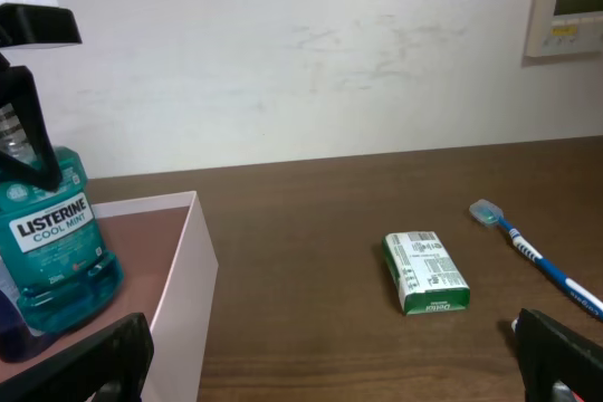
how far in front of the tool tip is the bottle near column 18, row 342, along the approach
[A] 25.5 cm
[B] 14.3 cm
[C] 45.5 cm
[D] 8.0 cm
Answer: [B] 14.3 cm
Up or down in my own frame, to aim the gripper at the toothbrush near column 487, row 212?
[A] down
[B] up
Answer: [A] down
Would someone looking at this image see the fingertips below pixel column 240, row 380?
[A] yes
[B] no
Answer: [B] no
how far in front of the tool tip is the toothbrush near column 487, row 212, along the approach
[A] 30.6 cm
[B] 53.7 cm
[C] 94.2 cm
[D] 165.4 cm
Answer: [A] 30.6 cm
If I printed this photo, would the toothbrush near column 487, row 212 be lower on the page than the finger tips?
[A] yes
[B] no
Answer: [B] no
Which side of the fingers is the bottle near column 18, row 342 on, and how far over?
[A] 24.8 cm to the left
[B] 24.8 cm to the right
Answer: [A] 24.8 cm to the left
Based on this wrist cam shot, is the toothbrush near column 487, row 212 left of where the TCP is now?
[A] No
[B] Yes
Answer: [A] No
